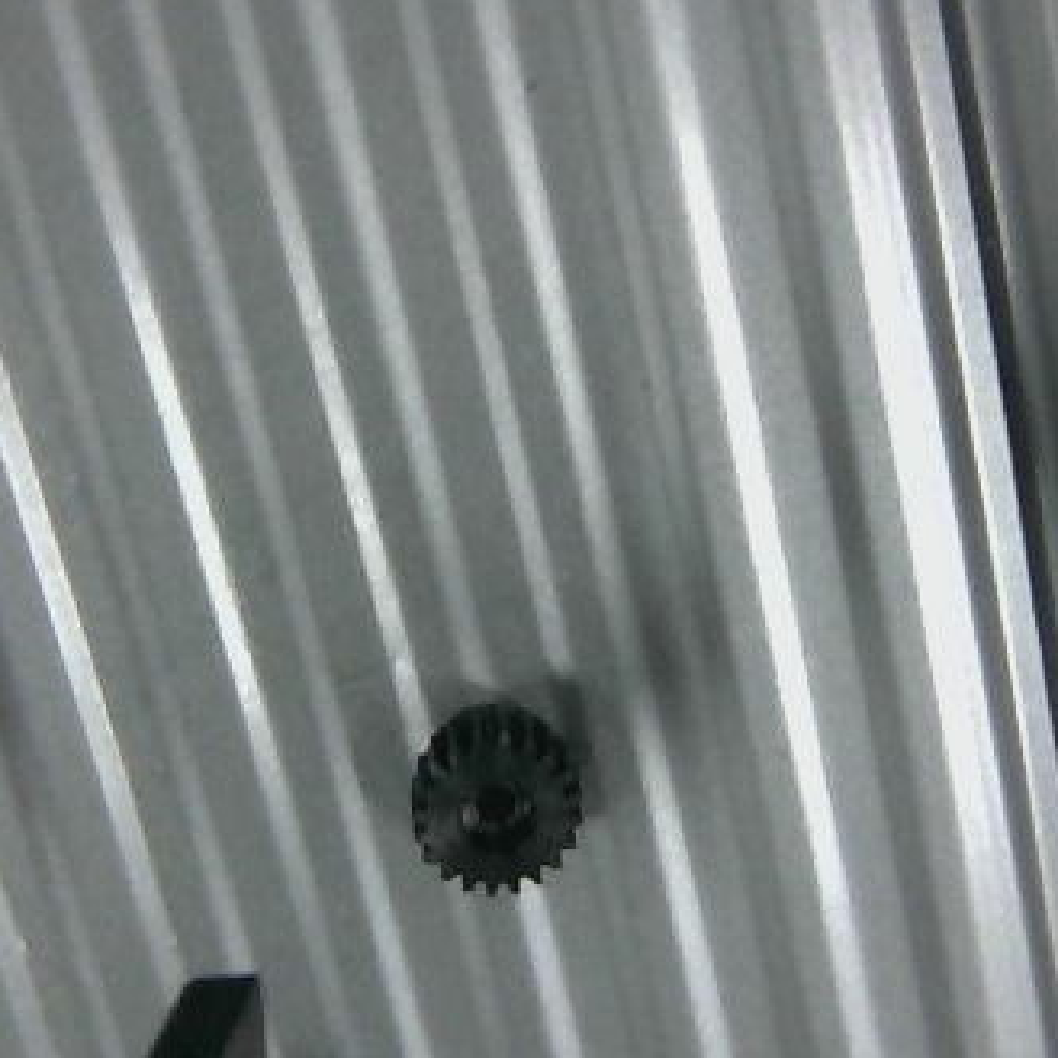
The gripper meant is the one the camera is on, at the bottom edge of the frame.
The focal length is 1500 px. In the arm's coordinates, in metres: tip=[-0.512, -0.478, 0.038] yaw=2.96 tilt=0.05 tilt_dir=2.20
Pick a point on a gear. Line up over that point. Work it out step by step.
Gear: at (493, 776)
Spot straight below the gripper: (647, 856)
Gap right in the picture ≈ -0.020 m
Gap up in the picture ≈ 0.016 m
Picture right, in the arm's axes = (cos(yaw), sin(yaw)) = (cos(2.96), sin(2.96)) = (-0.984, 0.181)
Picture up, in the arm's axes = (-sin(yaw), cos(yaw)) = (-0.181, -0.984)
Move = gap right × picture right + gap up × picture up = -0.020 × (-0.984, 0.181) + 0.016 × (-0.181, -0.984) = (0.017, -0.019) m
New position = tip + move = (-0.512, -0.478) + (0.017, -0.019) = (-0.495, -0.497) m
Distance to move = √(0.017² + (-0.019)²) = 0.025 m
Lined up to begin with (within 0.02 m)? 0.025 ≥ 0.02, so no
